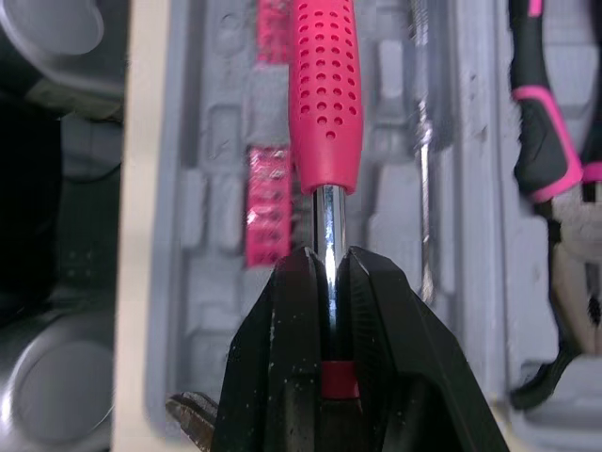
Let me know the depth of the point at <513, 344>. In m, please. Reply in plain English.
The point at <513, 344> sits 0.126 m from the camera.

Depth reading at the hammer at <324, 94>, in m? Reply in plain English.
In camera coordinates, the hammer at <324, 94> has a depth of 0.102 m.

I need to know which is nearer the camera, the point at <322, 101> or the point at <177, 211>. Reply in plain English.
The point at <322, 101> and the point at <177, 211> differ in depth, and the closer of them is the point at <322, 101>.

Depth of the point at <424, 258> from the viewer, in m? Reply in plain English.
The point at <424, 258> lies at roughly 0.135 m from the camera.

